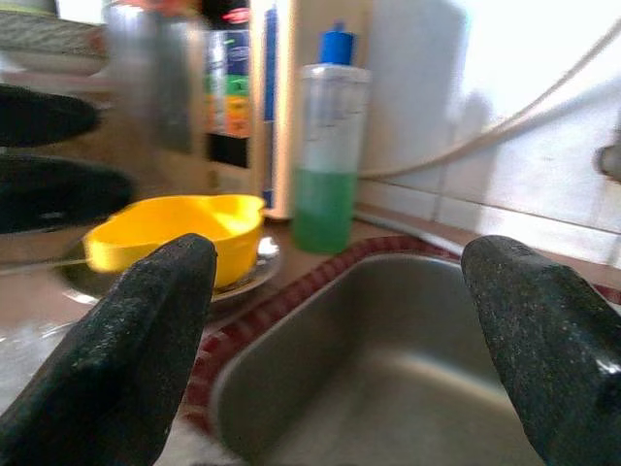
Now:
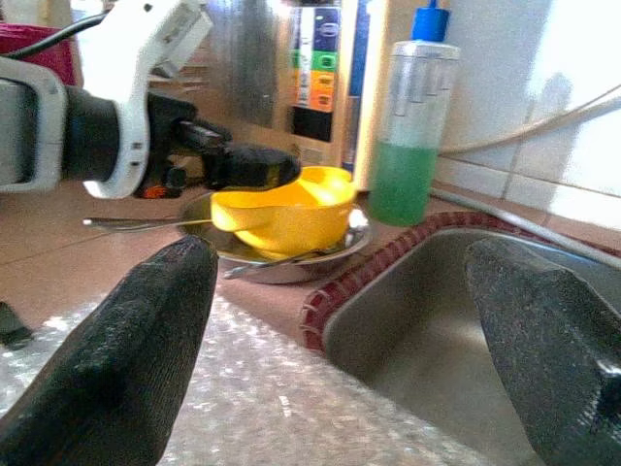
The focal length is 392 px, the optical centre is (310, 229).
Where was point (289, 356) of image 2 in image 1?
hidden
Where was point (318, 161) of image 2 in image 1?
[236, 189]
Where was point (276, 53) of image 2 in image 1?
[187, 78]
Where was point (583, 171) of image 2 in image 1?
[508, 192]
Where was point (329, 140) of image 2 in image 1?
[246, 167]
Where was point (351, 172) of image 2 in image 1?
[269, 199]
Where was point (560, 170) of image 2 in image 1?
[486, 191]
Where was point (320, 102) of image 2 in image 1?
[235, 128]
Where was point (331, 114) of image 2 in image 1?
[247, 139]
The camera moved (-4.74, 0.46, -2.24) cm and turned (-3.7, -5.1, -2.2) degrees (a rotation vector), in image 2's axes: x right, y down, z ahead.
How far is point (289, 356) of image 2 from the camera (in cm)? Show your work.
In image 1: hidden, so can't triangulate
Depth by eye ≈ 20.1 cm
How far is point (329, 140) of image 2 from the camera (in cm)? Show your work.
In image 1: (246, 167)
Lens distortion: small
With the camera's turn undone = (246, 167) rotated by (3.7, 5.1, 2.2) degrees = (284, 140)
Shift in x = 284 - 329 = -45 px
Pixels from centre = 284 - 310 = -26 px
Depth = (focal length * move right - pixels from centre * move ahead) / shift = (392 * (-4.74) - (-26) * (-2.24)) / (-45) = (-1858.08 - 58.24) / (-45) = -1916.32 / (-45) = 42.6 cm
